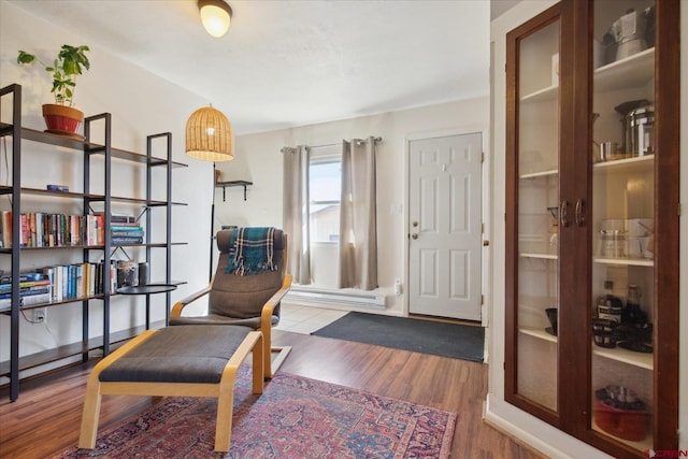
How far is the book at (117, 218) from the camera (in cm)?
246.3
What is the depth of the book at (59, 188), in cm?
205.9
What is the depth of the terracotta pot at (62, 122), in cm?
201.8
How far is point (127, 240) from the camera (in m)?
2.479
